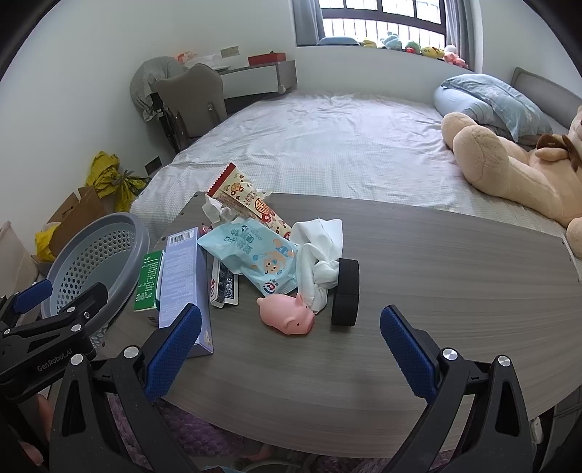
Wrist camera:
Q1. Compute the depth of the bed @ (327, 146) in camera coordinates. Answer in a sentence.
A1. Looking through the camera, the bed @ (327, 146) is about 65.0 cm away.

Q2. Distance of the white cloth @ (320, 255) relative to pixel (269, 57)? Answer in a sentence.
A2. The vector from pixel (269, 57) to the white cloth @ (320, 255) has a length of 157.1 cm.

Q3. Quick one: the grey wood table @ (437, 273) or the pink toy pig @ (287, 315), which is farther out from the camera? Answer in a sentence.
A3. Between the pink toy pig @ (287, 315) and the grey wood table @ (437, 273), the greater distance from the camera belongs to the grey wood table.

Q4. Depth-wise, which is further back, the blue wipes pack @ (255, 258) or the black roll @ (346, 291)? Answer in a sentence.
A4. In this photo, of the blue wipes pack @ (255, 258) and the black roll @ (346, 291), the more distant one is the blue wipes pack.

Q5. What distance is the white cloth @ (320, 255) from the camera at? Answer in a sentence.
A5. Measured from the camera, the white cloth @ (320, 255) is 20.9 cm away.

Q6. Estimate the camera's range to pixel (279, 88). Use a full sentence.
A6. The distance from the camera to pixel (279, 88) comes out to 111.1 cm.

